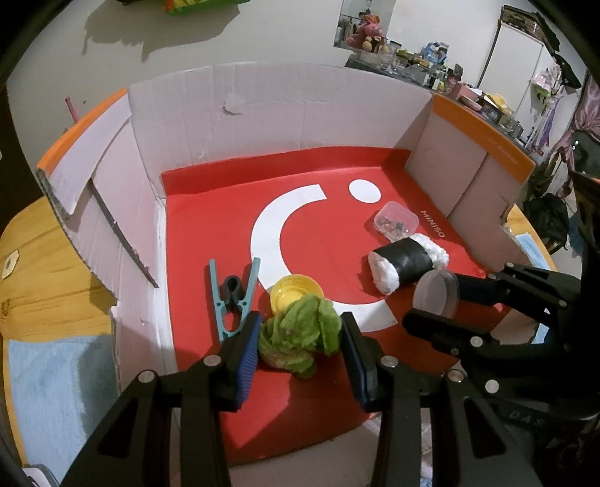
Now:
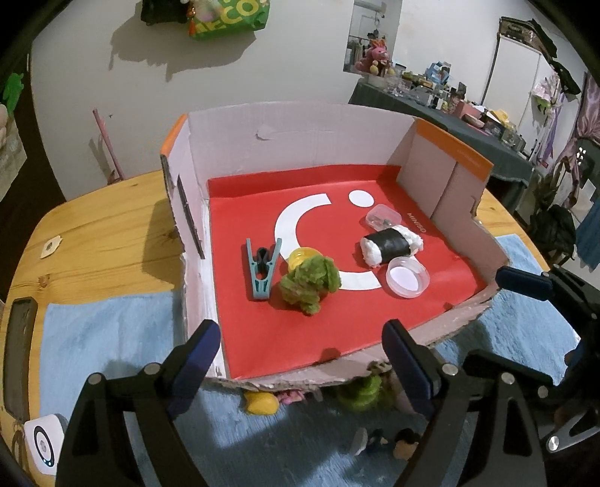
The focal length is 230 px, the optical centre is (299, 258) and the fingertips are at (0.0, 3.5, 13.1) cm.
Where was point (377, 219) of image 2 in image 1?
[388, 222]
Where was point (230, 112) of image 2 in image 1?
[183, 78]
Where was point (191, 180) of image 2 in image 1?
[132, 177]
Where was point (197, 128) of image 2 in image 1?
[141, 104]
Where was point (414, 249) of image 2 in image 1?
[437, 267]
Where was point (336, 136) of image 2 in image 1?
[330, 108]
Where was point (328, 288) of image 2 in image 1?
[324, 351]
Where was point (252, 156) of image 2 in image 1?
[217, 135]
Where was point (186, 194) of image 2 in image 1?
[113, 210]
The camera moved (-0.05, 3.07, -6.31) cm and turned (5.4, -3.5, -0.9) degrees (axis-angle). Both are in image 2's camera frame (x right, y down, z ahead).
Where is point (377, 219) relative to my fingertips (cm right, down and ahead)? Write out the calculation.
Match in image 1: (388, 222)
Lens distortion: small
With the camera's turn undone = (388, 222) rotated by (-5.4, 3.5, 0.9) degrees = (404, 245)
Parallax in x = 404 - 377 = 27 px
Pixels from centre = 404 - 299 = 105 px
Depth = (focal length · move right - pixels from centre · move ahead) / parallax = (230 · (-0.05) - 105 · (-6.31)) / 27 = (-11.5 - (-662.55)) / 27 = 651.05 / 27 = 24.1 cm
Right of the camera ≈ 8.6 cm
Down from the camera ≈ -4.3 cm
From the fingertips = (right, down, depth) - fingertips = (8.6, -4.3, 24.1) - (0.0, 3.5, 13.1) = (8.6, -7.8, 11.0) cm
Would closing now pinch that exact spot? no
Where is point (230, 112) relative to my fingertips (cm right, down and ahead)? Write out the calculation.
Match in image 1: (183, 78)
Lens distortion: too large to triangulate
Depth by eye ≈ 18.3 cm
Right of the camera ≈ -6.7 cm
Down from the camera ≈ -14.2 cm
From the fingertips = (right, down, depth) - fingertips = (-6.7, -14.2, 18.3) - (0.0, 3.5, 13.1) = (-6.7, -17.7, 5.2) cm
Would closing now pinch that exact spot? no
